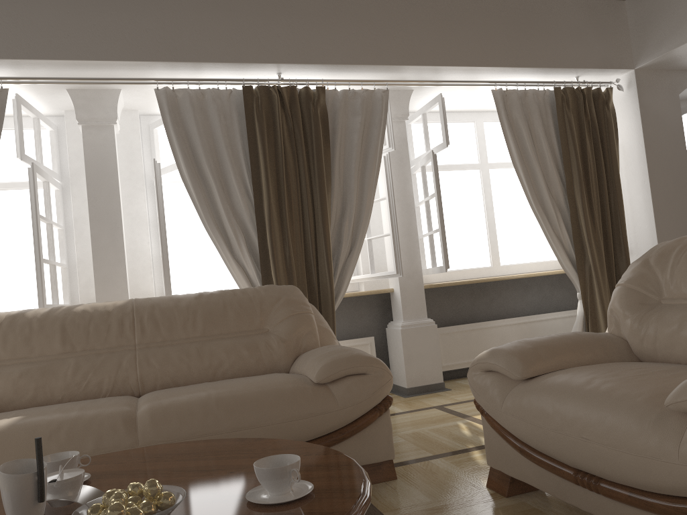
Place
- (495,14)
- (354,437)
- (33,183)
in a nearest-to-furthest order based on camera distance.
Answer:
(354,437) → (33,183) → (495,14)

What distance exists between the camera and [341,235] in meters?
4.00

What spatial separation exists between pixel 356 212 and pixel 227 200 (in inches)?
35.0

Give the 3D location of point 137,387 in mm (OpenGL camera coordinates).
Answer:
(-946, -597, -2737)

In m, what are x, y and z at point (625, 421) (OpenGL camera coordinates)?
(0.75, -0.43, -1.58)

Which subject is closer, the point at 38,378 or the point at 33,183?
the point at 38,378

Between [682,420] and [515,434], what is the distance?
2.25 feet

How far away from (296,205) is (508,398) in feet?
7.08

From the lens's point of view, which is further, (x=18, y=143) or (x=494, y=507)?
(x=18, y=143)

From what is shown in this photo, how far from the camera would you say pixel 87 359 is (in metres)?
2.72

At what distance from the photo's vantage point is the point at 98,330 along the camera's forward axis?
280 centimetres

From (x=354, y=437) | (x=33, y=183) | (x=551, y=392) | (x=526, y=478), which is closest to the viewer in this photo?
(x=551, y=392)

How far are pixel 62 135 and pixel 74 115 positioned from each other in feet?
0.63

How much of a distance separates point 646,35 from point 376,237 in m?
2.56

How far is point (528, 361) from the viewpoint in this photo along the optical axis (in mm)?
2112

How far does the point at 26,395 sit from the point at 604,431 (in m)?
2.31

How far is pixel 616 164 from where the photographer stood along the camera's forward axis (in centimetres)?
461

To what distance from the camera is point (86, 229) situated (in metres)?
4.20

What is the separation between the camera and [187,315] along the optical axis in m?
2.94

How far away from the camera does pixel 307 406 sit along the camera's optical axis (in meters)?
2.43

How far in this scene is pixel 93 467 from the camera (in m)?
1.72

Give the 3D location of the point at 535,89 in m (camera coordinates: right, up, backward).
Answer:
(1.47, 1.29, -4.56)

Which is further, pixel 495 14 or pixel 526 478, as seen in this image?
pixel 495 14
